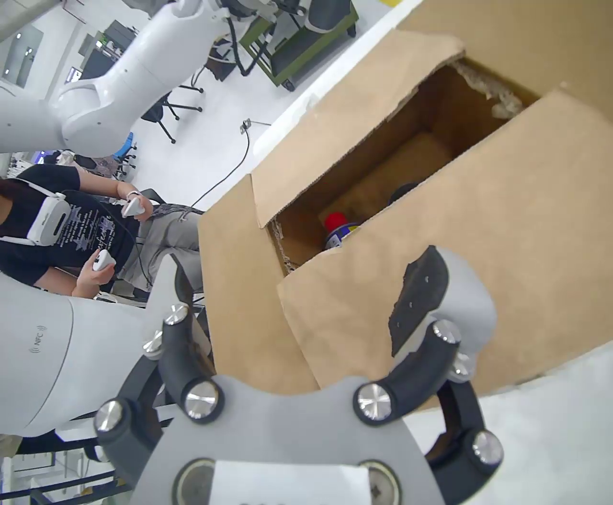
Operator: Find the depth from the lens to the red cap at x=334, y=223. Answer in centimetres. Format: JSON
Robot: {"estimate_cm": 34.8}
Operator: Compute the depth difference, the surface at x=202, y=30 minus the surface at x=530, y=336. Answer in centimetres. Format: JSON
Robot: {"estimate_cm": 17.2}
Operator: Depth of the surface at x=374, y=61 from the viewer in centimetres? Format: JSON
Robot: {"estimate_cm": 23.6}
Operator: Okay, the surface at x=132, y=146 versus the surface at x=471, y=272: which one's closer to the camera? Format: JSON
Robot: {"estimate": "surface at x=471, y=272"}
